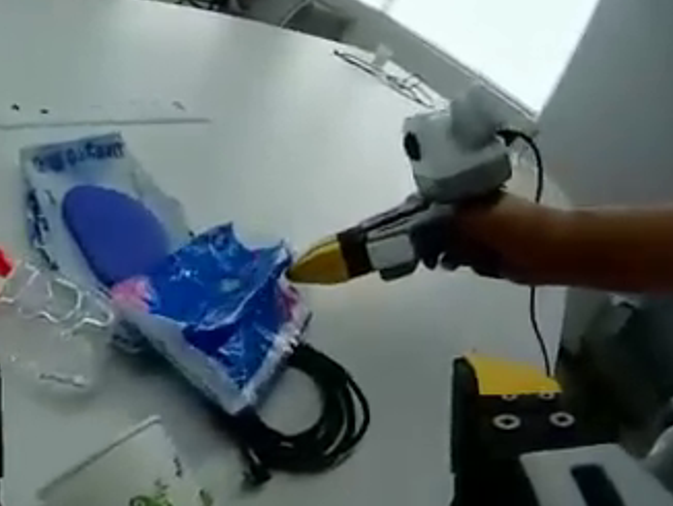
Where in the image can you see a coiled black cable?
(302,412)

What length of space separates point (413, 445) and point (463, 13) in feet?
8.208

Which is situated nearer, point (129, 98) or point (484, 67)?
point (129, 98)

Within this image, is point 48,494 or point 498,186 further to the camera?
point 498,186

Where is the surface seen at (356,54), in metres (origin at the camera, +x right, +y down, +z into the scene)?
(0.106, -0.787, 1.637)

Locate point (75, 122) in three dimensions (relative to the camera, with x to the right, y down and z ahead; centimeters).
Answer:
(-27.6, -13.5, 38.8)

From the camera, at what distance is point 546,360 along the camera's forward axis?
544mm

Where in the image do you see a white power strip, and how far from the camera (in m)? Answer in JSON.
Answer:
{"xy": [98, 114], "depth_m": 0.421}

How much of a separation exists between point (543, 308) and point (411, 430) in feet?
1.428

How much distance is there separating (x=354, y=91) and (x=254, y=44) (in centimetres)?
28.6

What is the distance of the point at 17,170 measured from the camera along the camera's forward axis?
0.296 meters

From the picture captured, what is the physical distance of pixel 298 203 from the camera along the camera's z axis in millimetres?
508

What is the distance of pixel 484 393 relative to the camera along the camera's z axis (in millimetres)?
101

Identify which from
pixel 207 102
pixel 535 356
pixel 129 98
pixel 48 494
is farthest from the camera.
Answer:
pixel 207 102

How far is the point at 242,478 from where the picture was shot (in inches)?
9.31

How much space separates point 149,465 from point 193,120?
1.539 feet

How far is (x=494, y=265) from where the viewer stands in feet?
1.064

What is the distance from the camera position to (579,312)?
2.206 m

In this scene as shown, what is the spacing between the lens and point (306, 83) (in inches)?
36.51
